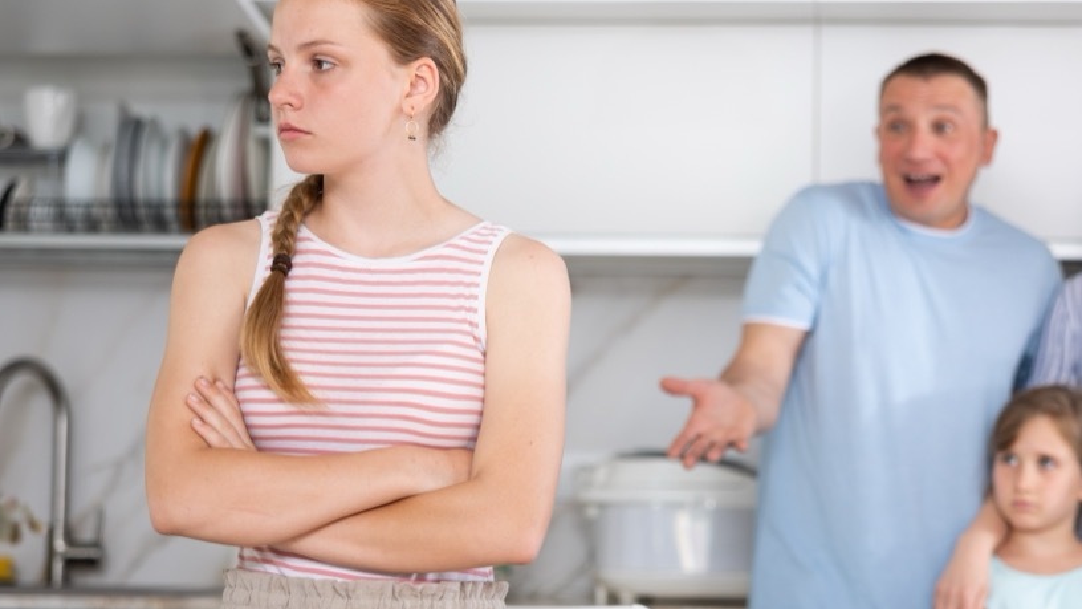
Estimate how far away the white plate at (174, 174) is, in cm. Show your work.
Opposite edges: (177, 129), (170, 232)
Physical size ≈ 17.8 cm
Apparent size = √((177 - 170)² + (232 - 129)²) = 103 px
Focal length ≈ 1660 px
Distance from the camera = focal length × physical size / apparent size = 1660 × 17.8 / 103 = 286.9 cm
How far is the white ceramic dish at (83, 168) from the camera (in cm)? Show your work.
Opposite edges: (83, 135), (77, 200)
Physical size ≈ 11.4 cm
Apparent size = √((83 - 77)² + (200 - 135)²) = 65 px
Distance from the camera = focal length × physical size / apparent size = 1660 × 11.4 / 65 = 291.1 cm
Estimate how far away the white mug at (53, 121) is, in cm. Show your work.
Opposite edges: (49, 84), (49, 150)
Physical size ≈ 11.6 cm
Apparent size = 150 - 84 = 66 px
Distance from the camera = focal length × physical size / apparent size = 1660 × 11.6 / 66 = 291.8 cm
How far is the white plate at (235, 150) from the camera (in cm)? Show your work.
Opposite edges: (242, 96), (236, 206)
Physical size ≈ 18.7 cm
Apparent size = √((242 - 236)² + (206 - 96)²) = 110 px
Distance from the camera = focal length × physical size / apparent size = 1660 × 18.7 / 110 = 282.2 cm
